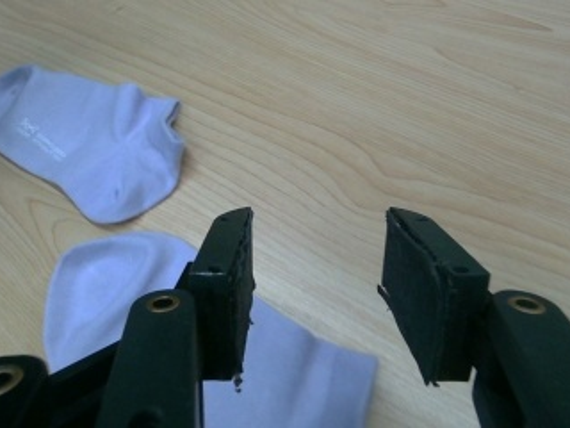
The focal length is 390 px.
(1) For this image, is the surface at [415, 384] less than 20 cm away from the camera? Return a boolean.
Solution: true
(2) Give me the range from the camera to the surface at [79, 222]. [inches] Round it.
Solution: 9 in
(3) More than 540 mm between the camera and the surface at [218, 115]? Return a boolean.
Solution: false
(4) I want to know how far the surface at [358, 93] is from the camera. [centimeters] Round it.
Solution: 24 cm
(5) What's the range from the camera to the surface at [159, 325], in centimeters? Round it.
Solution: 6 cm
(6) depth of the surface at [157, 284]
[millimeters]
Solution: 188 mm
